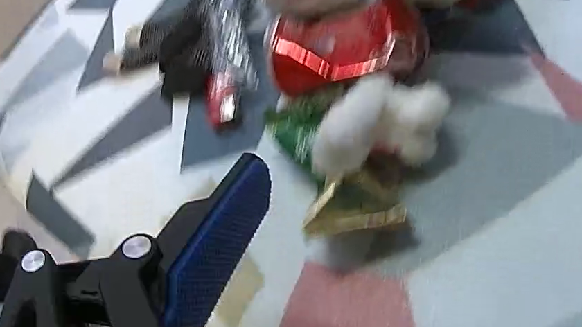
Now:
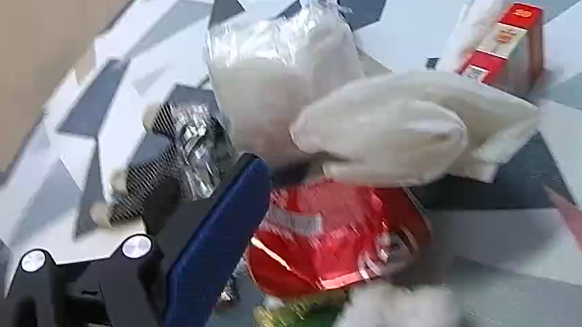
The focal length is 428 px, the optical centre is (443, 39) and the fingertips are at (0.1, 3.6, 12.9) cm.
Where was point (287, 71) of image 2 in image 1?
out of view
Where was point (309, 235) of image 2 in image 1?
[322, 50]
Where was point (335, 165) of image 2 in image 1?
out of view
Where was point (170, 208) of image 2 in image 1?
[190, 44]
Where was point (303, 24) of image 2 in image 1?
out of view
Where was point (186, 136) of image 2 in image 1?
out of view
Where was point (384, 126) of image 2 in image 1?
out of view
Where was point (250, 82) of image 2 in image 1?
out of view
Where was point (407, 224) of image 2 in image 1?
[411, 28]
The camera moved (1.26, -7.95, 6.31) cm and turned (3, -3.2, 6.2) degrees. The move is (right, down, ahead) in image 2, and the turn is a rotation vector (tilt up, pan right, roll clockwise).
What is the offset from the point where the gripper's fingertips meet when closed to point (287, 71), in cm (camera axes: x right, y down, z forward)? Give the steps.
In image 1: out of view, so can't triangulate
Depth by eye ≈ 25.5 cm
Right of the camera ≈ -9.8 cm
Down from the camera ≈ 2.0 cm
From the fingertips = (right, down, depth) − fingertips = (-9.8, 2.0, 25.5) − (0.1, 3.6, 12.9) = (-9.9, -1.6, 12.6) cm
Would closing now pinch that exact spot? no
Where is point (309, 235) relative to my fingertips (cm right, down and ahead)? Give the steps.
In image 1: (322, 50)
Lens distortion: too large to triangulate
Depth by eye ≈ 19.4 cm
Right of the camera ≈ -6.8 cm
Down from the camera ≈ 10.0 cm
From the fingertips = (right, down, depth) − fingertips = (-6.8, 10.0, 19.4) − (0.1, 3.6, 12.9) = (-6.9, 6.4, 6.5) cm
Would closing now pinch that exact spot? no
